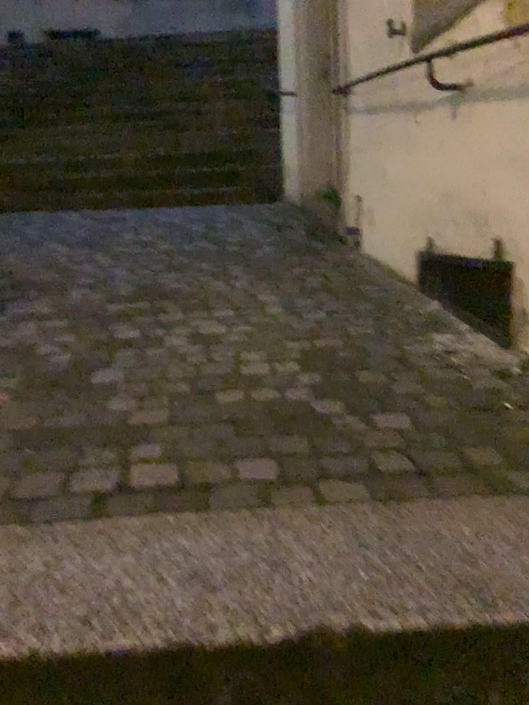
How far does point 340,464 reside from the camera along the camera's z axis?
1.47m

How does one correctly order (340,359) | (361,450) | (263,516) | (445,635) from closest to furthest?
(445,635)
(263,516)
(361,450)
(340,359)

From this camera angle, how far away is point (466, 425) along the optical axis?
5.46 ft

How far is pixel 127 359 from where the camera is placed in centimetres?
218

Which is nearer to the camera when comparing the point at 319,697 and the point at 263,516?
the point at 319,697

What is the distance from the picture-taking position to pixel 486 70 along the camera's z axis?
7.14 ft

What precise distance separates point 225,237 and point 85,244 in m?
0.81

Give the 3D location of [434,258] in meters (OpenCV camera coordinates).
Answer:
(0.60, -0.33, 2.64)

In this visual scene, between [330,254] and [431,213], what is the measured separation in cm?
119

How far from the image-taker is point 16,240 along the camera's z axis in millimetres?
4550

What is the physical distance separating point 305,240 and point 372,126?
95 centimetres

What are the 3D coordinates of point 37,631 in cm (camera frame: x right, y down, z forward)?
(-31, 38, 99)

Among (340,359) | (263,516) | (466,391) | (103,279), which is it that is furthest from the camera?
(103,279)

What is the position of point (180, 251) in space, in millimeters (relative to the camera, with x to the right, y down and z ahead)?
(-450, -537, 3944)

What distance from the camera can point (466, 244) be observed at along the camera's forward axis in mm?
2350

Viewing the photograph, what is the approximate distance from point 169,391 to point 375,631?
1.04m

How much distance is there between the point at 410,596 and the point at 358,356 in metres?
1.18

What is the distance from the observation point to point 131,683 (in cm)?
98

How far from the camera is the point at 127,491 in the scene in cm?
139

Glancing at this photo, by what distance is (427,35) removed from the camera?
8.59ft

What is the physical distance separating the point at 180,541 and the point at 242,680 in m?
0.30

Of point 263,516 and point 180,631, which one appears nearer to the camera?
point 180,631

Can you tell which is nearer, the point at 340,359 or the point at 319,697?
the point at 319,697
